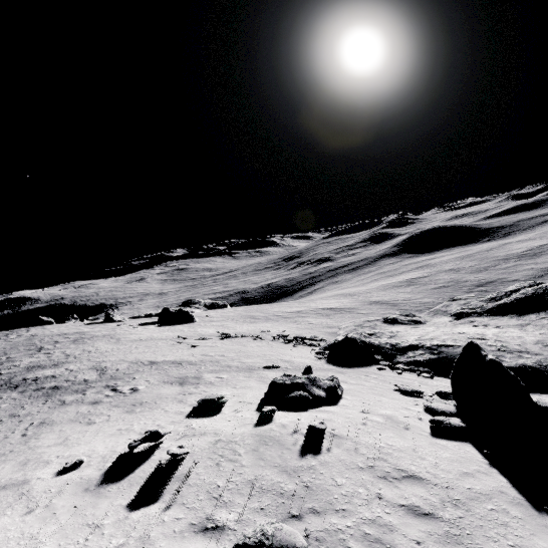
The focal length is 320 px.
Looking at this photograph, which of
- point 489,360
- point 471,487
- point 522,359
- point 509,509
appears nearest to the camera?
point 509,509

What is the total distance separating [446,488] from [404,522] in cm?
162

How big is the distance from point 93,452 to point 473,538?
966 centimetres

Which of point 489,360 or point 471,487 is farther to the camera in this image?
point 489,360

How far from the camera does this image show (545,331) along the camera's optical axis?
2522 cm

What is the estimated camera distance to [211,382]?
683 inches

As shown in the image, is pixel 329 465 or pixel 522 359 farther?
pixel 522 359

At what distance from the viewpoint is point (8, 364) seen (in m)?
30.1

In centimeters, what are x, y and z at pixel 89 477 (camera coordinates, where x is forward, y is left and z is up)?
(793, 431, -482)

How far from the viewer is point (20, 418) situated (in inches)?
634

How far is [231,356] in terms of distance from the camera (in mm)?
24709

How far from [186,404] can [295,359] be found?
35.5 feet

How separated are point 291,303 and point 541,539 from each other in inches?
2580

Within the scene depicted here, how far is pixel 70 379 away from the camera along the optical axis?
2183 cm

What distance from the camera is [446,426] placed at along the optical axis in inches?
369

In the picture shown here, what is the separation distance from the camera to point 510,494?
6.59 meters

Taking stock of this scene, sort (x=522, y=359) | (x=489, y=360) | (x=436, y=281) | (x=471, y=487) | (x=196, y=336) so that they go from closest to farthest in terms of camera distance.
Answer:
(x=471, y=487) → (x=489, y=360) → (x=522, y=359) → (x=196, y=336) → (x=436, y=281)

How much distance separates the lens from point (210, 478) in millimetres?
7379

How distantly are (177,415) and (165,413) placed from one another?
0.95 meters

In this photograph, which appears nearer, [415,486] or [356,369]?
[415,486]

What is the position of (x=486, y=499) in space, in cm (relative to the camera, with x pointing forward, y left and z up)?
(641, -432, -460)

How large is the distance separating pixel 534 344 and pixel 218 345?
987 inches

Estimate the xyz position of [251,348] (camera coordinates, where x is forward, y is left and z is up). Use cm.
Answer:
(2842, 188, -664)
